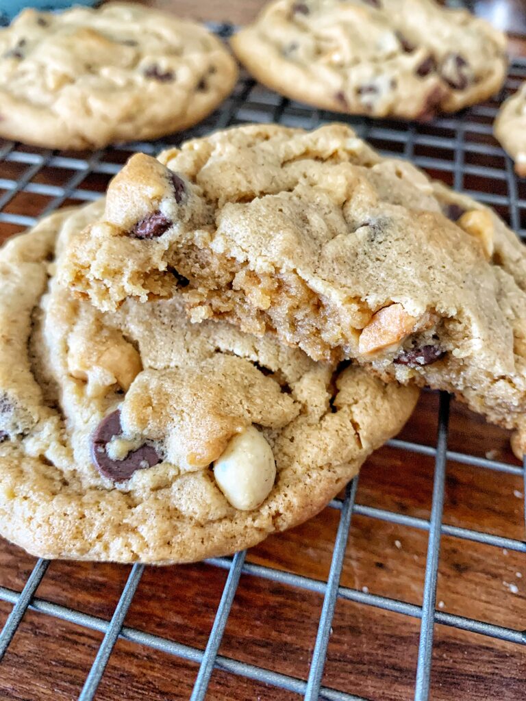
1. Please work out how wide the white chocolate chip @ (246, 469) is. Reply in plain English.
Looks like 1 centimetre.
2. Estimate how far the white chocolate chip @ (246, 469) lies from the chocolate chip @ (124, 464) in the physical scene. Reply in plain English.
Best guess: 2 centimetres.
